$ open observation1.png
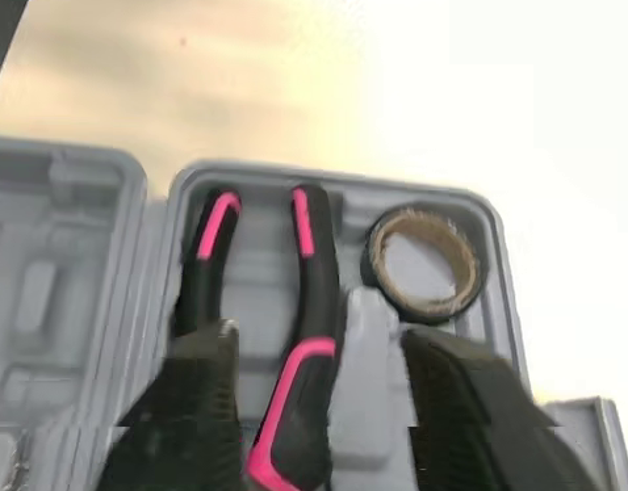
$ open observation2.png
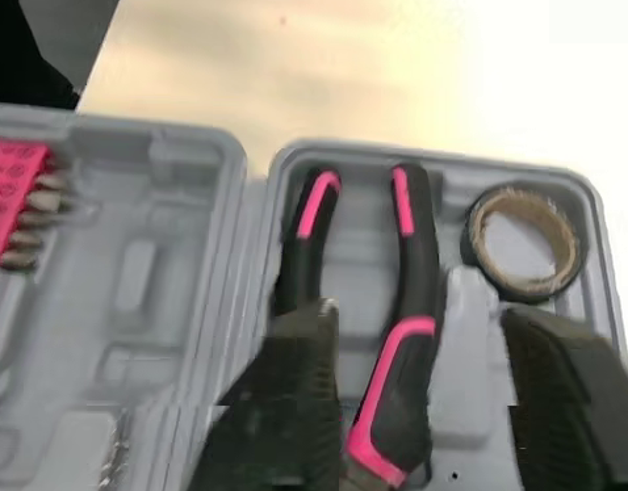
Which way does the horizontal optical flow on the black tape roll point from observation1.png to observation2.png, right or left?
right

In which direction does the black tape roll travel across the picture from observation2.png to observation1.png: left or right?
left

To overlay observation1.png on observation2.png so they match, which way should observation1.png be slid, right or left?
right

